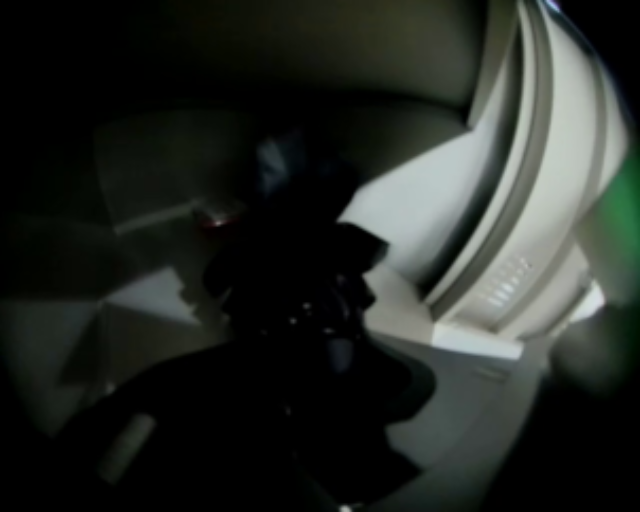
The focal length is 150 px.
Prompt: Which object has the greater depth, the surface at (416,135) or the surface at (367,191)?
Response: surface at (367,191)

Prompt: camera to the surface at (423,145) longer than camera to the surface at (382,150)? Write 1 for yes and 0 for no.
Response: 0

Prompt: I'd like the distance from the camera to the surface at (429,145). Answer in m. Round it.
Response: 0.11

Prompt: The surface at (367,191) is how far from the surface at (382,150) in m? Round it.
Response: 0.05

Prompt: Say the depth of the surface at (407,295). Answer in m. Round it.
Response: 0.16

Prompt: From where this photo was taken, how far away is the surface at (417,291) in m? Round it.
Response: 0.17

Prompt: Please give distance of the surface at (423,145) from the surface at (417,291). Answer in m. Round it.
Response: 0.16

